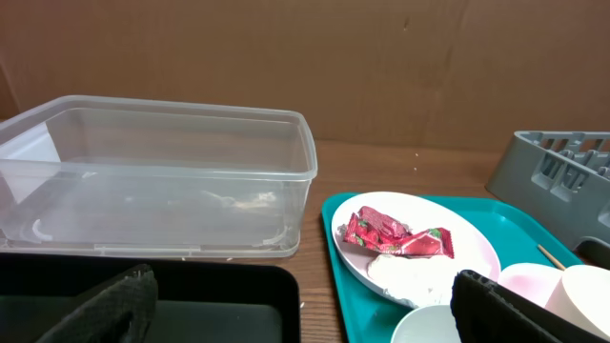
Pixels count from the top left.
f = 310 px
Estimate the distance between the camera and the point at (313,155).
12.9 inches.
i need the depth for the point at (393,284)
12.3 inches.
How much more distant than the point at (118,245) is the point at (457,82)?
11.2 inches.
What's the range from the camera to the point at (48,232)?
12.0 inches.
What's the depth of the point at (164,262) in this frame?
10.0 inches.
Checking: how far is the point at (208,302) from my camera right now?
10.9 inches.
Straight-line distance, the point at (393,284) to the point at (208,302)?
7.1 inches.
